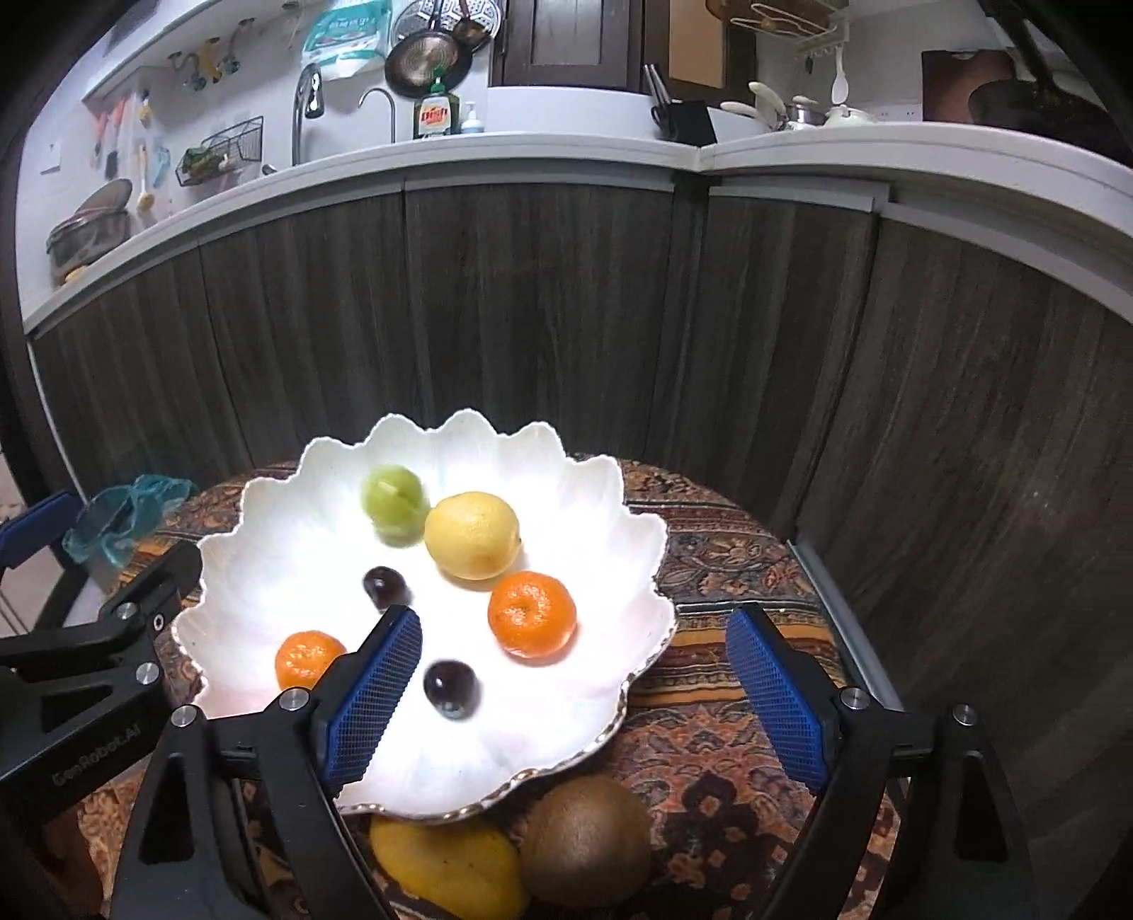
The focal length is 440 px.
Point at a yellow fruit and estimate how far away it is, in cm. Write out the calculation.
Position in the image: (469, 529)
Edges: (423, 536), (519, 536)
Apparent size = 519 − 423 = 96 px
Physical size ≈ 5.9 cm
Depth = focal length × physical size / apparent size = 440 × 5.9 / 96 = 27.0 cm
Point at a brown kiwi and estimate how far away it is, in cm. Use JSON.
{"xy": [584, 854], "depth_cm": 11.6}
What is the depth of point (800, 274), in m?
0.35
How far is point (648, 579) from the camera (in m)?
0.22
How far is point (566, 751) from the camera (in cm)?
14.6
